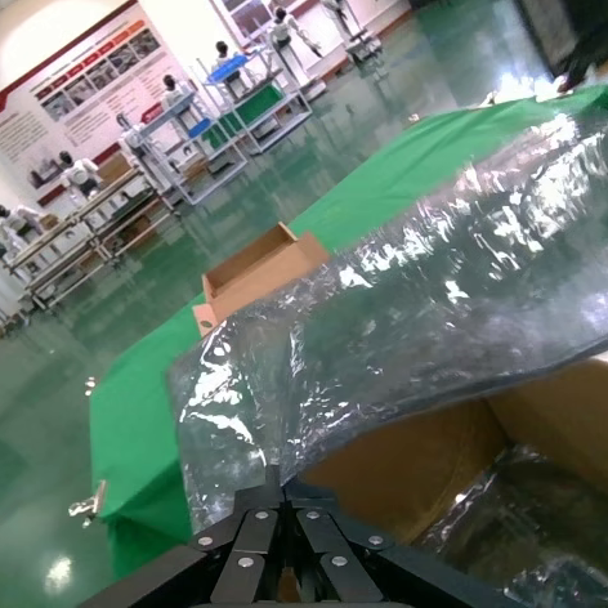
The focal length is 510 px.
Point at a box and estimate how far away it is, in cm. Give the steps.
Position in the image: (278, 259)
Opposite edges: (194, 314), (312, 236)
Size in the image = sqrt((312 - 194)**2 + (314 - 236)**2) = 141 px
True size ~ 29.5 cm
Distance = focal length * true size / size in the image = 510 * 29.5 / 141 = 106.7 cm
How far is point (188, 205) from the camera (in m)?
7.10
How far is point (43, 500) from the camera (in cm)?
269.2
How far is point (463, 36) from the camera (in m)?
5.42
